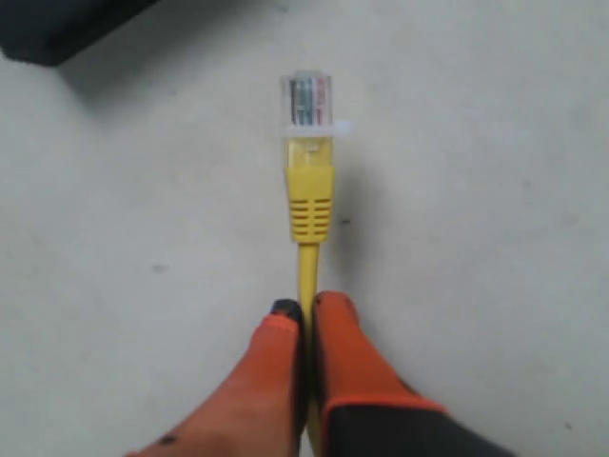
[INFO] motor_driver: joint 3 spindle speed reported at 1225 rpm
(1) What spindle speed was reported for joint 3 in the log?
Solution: 1225 rpm
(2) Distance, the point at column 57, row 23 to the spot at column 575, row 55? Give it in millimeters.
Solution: 153
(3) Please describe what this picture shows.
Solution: A gripper with orange-red fingers holds a yellow network cable with a clear plug above a pale grey surface, with part of a black object visible at the upper left.
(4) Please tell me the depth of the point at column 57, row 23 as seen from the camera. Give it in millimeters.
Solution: 131
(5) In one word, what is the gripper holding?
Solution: Cable
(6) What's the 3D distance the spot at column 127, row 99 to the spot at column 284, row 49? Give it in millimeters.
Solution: 51
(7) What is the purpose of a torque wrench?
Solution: A torque wrench is used to tighten a fastener to a specified torque.
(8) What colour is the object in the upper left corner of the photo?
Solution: Black
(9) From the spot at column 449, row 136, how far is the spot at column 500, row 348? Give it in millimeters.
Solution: 75
